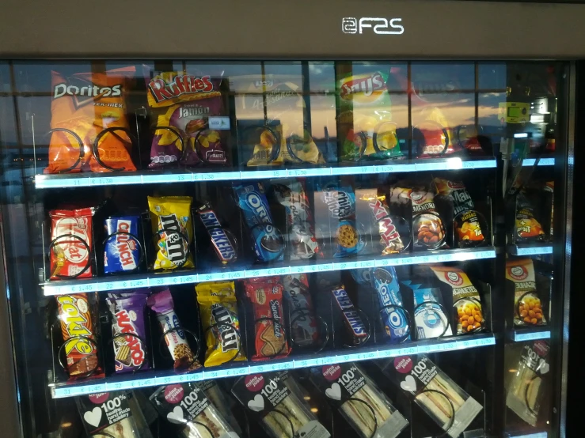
Need depth of the orange chip bag seen at (89,122) from the camera. Use a full sentence.
Answer:
The range from the camera to the orange chip bag seen at (89,122) is 4.3 feet.
The wrapped sandwich seen at (434,392): how wide? Use a full sentence.
Answer:
The real width of the wrapped sandwich seen at (434,392) is roughly 0.3 feet.
Let's figure out how wide the orange chip bag seen at (89,122) is. Use a full sentence.
Answer:
The width of the orange chip bag seen at (89,122) is 0.6 feet.
